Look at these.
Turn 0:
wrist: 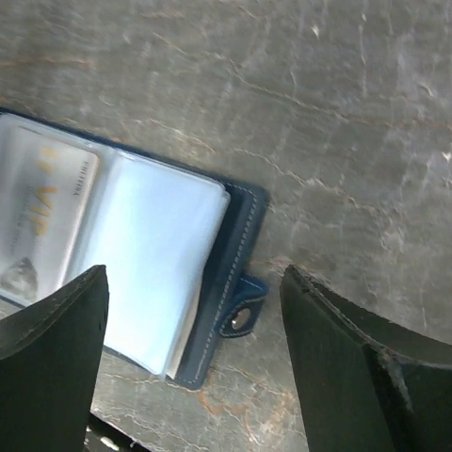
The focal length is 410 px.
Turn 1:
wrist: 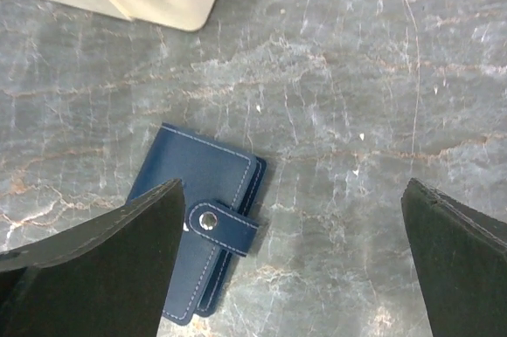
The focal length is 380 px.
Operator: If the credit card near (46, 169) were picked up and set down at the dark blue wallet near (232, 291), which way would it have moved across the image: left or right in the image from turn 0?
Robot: Right
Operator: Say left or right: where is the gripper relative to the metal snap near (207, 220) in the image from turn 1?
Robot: Right
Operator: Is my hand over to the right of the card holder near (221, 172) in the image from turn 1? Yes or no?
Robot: Yes
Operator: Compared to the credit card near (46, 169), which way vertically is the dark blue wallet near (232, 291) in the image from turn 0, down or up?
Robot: Down
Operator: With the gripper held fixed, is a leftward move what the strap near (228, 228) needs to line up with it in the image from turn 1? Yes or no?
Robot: No
